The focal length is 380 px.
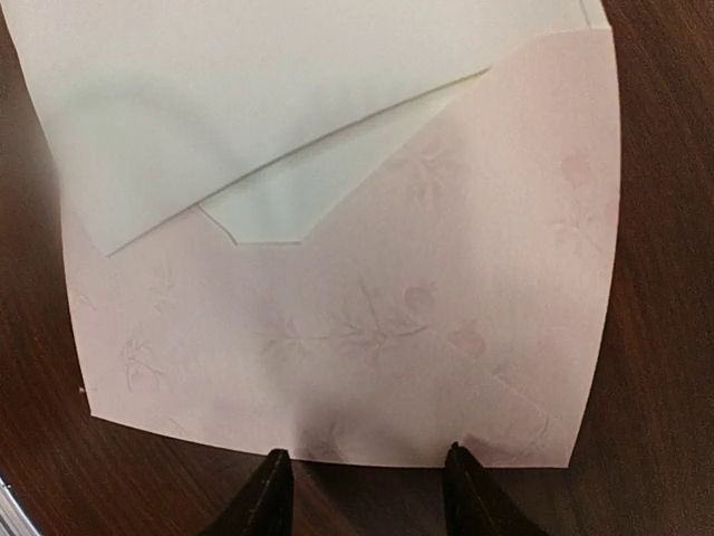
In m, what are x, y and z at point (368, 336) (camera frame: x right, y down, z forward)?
(0.002, 0.017, 0.091)

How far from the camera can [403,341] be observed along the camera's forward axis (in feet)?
0.296

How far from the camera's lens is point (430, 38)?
0.079 metres

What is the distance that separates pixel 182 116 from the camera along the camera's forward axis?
0.299 ft

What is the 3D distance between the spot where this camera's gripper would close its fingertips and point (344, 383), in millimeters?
25

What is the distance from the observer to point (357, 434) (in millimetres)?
95

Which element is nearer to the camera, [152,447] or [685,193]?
[685,193]

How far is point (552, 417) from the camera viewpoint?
0.088 meters

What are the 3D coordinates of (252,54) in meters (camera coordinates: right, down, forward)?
(-0.029, -0.056, 0.086)

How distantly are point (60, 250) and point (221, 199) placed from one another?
0.070 meters

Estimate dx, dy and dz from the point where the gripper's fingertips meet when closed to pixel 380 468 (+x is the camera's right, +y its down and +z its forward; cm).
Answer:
(0.3, 0.2, 0.3)

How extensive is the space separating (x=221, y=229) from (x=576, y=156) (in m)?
0.091

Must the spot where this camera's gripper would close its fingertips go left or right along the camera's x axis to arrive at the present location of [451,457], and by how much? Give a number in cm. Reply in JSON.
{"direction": "right", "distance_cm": 2.1}

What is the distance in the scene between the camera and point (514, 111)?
0.080 m

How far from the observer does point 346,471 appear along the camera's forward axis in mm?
97

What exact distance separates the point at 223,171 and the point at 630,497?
6.32 inches

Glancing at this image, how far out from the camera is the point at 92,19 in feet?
0.301

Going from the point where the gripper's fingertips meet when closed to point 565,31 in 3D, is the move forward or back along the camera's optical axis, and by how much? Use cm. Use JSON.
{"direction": "back", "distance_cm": 1.7}

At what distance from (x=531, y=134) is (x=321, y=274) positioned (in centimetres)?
6.1

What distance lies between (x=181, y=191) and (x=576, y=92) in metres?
0.106

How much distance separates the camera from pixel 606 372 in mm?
84

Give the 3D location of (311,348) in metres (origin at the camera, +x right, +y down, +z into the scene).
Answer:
(-0.013, 0.021, 0.094)

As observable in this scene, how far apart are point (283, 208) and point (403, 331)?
0.136ft

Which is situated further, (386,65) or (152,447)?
(152,447)

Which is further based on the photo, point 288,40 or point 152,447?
point 152,447
